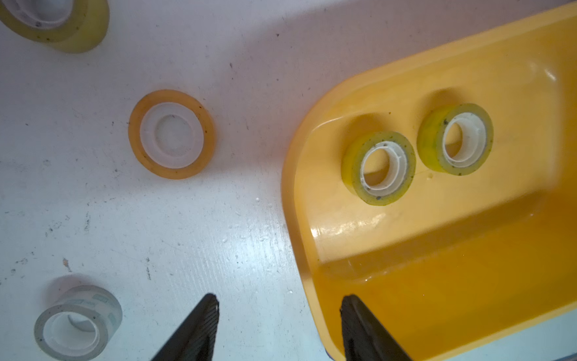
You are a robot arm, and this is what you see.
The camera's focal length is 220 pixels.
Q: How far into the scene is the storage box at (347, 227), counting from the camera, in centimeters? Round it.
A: About 18cm.
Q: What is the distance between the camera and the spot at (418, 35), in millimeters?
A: The camera is 162mm from the spot at (418, 35).
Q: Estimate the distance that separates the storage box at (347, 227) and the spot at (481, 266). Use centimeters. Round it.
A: Close to 11cm.
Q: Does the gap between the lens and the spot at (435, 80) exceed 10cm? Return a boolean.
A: True
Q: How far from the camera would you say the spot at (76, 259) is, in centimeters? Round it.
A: 15cm from the camera.
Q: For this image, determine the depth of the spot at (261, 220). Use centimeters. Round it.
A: The camera is 17cm from the spot at (261, 220).
